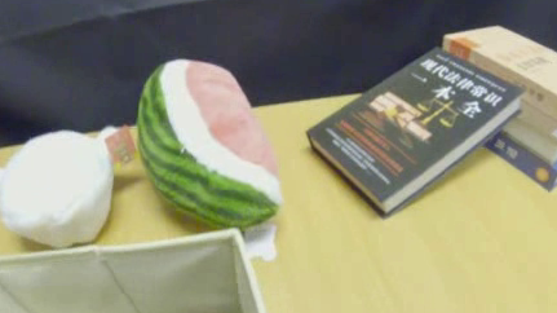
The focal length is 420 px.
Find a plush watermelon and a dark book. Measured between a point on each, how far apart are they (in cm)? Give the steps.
Plush watermelon: pixel (202, 144), depth ≈ 42.5 cm
Dark book: pixel (415, 124), depth ≈ 49.7 cm
Offset across the image ≈ 26.9 cm
Depth offset = 49.7 - 42.5 = 7.2 cm
Total distance = √(offset across the image² + depth offset²) = √(26.9² + 7.2²) = 27.8 cm
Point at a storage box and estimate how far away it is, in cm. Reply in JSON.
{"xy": [47, 299], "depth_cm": 29.4}
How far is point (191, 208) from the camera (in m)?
0.435
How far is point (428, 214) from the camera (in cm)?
46.7
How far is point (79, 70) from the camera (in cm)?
70.9
